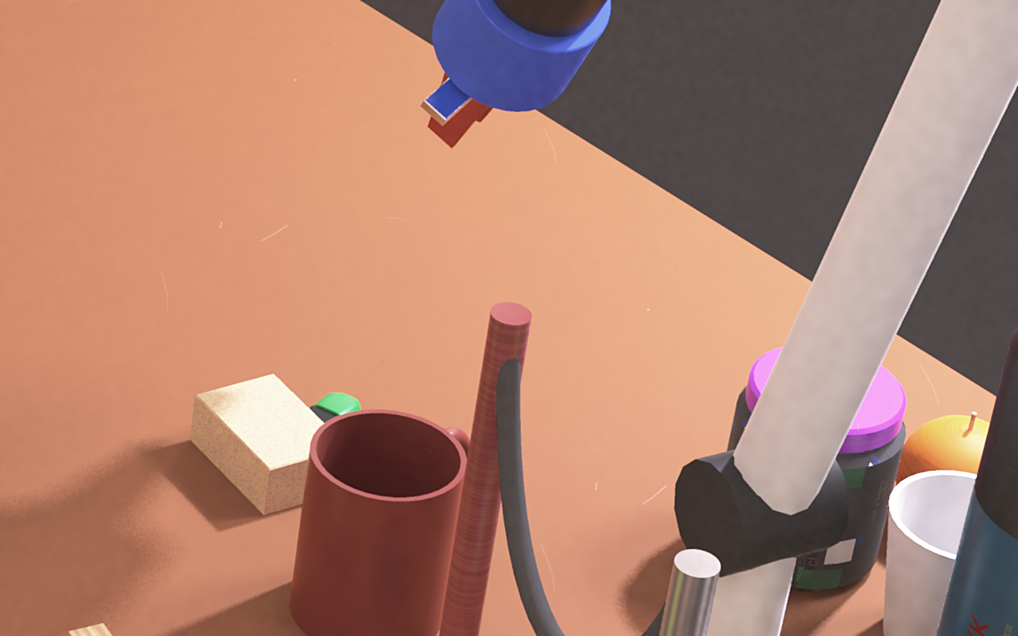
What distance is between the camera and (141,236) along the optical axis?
2.014m

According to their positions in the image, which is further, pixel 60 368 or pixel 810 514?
pixel 60 368

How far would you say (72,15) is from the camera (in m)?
2.219

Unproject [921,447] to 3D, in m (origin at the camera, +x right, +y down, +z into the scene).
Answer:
(0.212, 0.067, 1.850)

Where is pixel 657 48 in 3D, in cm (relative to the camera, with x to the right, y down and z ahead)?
(17.1, -31.0, 414.5)

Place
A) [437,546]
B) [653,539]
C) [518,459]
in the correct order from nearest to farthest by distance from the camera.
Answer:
[518,459] → [437,546] → [653,539]

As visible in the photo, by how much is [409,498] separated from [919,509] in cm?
27.6

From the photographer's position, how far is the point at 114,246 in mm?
2002

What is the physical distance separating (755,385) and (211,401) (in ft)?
0.914

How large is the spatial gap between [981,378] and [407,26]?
852 millimetres

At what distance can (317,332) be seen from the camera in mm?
1956

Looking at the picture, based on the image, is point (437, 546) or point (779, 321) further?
point (779, 321)

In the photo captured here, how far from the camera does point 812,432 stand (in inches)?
62.66

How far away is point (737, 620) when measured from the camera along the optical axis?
5.471 feet

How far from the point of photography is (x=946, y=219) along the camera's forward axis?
59.34 inches

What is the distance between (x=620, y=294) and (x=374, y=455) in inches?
12.72

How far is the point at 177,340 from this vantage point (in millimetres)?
1931
